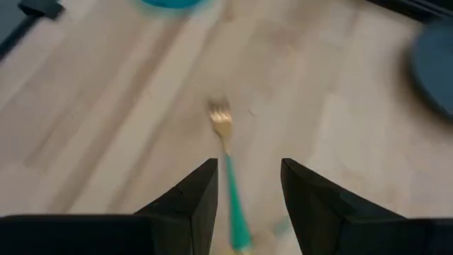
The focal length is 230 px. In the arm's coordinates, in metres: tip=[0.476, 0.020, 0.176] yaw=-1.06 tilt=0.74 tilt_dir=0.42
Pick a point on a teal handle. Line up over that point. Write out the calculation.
Teal handle: at (239, 238)
Where the gripper would land: (223, 197)
Error right in the picture ~ 0.019 m
Error up in the picture ~ -0.044 m
Picture right, in the arm's axes = (cos(yaw), sin(yaw)) = (cos(-1.06), sin(-1.06)) = (0.489, -0.872)
Picture up, in the arm's axes = (-sin(yaw), cos(yaw)) = (0.872, 0.489)
Move = error right * picture right + error up * picture up = 0.019 * (0.489, -0.872) + (-0.044) * (0.872, 0.489) = (-0.029, -0.038) m
Target = tip + move = (0.476, 0.020) + (-0.029, -0.038) = (0.447, -0.018) m
Length of the move = sqrt((-0.029)**2 + (-0.038)**2) = 0.048 m
Already lined up (within 0.02 m)? 0.048 >= 0.02, so no
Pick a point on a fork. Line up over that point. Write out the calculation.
Fork: at (219, 105)
Where the gripper would land: (223, 197)
Error right in the picture ~ -0.007 m
Error up in the picture ~ 0.117 m
Picture right, in the arm's axes = (cos(yaw), sin(yaw)) = (cos(-1.06), sin(-1.06)) = (0.489, -0.872)
Picture up, in the arm's axes = (-sin(yaw), cos(yaw)) = (0.872, 0.489)
Move = error right * picture right + error up * picture up = -0.007 * (0.489, -0.872) + 0.117 * (0.872, 0.489) = (0.099, 0.063) m
Target = tip + move = (0.476, 0.020) + (0.099, 0.063) = (0.575, 0.083) m
Length of the move = sqrt(0.099**2 + 0.063**2) = 0.117 m
Already lined up (within 0.02 m)? 0.117 >= 0.02, so no
